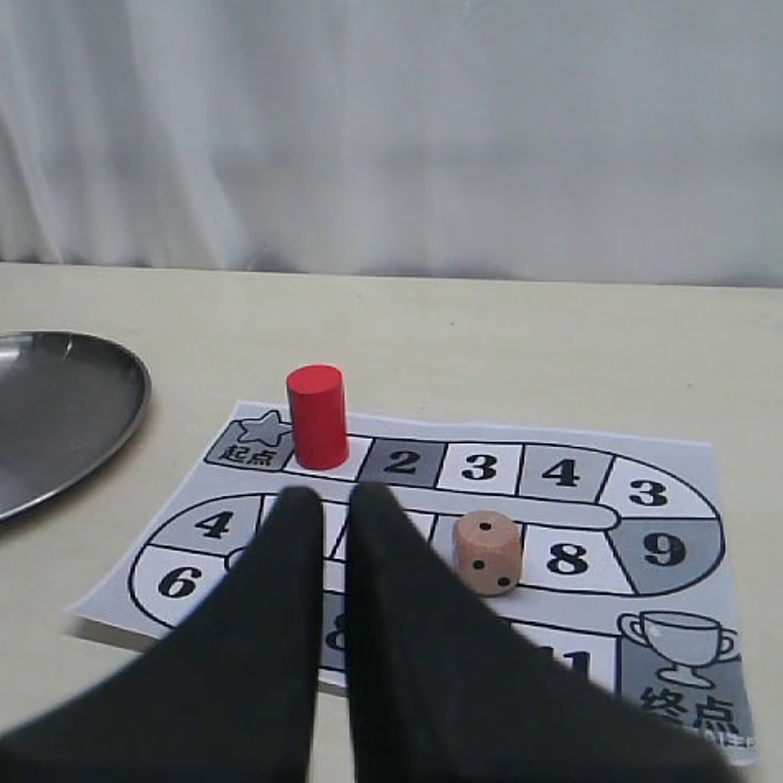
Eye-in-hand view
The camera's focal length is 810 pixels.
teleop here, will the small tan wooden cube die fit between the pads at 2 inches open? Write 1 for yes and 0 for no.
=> 1
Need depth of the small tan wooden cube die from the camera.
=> 14.9 inches
